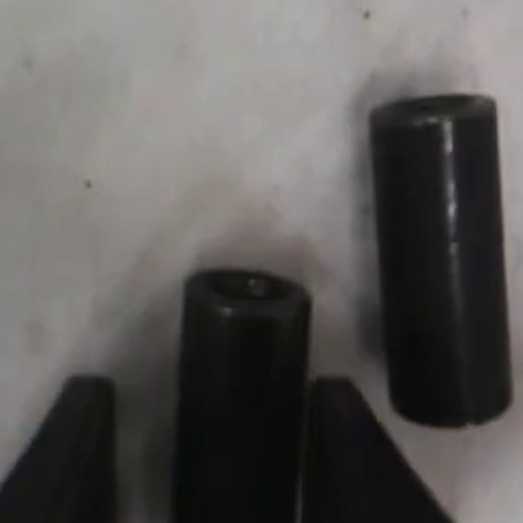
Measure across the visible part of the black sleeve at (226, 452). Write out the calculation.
Physical span ≈ 1.4 cm
Edge pixels: (172, 449), (300, 458)
Apparent span = √((300 - 172)² + (458 - 449)²) = 128 px
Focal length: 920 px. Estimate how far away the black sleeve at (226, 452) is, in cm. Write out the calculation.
Distance = focal length × physical span / apparent span = 920 × 1.4 / 128 = 10.1 cm
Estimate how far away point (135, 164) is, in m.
0.115
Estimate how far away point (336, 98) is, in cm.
11.9
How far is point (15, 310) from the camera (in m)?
0.116
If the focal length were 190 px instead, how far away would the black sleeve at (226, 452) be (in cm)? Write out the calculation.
Distance = focal length × physical span / apparent span = 190 × 1.4 / 128 = 2.1 cm
